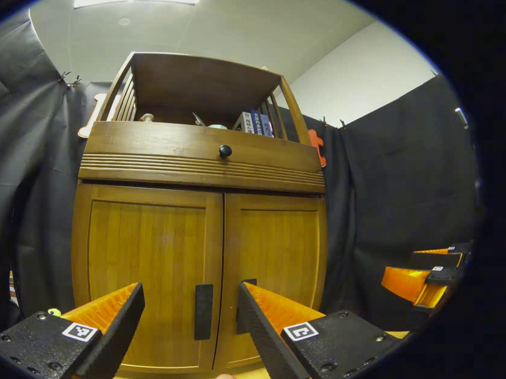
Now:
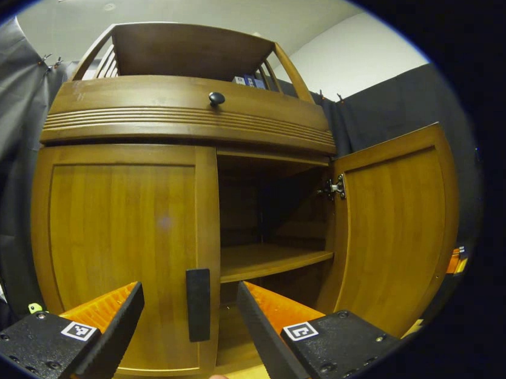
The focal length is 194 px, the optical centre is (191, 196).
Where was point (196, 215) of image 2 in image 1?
[204, 245]
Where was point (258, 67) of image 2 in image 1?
[264, 100]
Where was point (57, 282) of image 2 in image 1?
[91, 293]
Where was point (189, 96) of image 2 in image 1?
[202, 147]
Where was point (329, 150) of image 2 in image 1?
[319, 190]
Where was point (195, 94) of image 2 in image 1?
[207, 145]
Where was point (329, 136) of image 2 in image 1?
[321, 176]
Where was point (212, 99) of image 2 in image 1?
[221, 151]
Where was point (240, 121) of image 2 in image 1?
[243, 170]
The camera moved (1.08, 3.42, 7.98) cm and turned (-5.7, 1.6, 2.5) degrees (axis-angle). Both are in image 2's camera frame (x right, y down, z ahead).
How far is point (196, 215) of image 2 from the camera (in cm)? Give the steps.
Match in image 1: (204, 245)
Lens distortion: too large to triangulate
Depth by eye ≈ 24.0 cm
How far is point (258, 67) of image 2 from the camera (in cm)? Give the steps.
Match in image 1: (264, 100)
Lens distortion: too large to triangulate
Depth by eye ≈ 54.8 cm
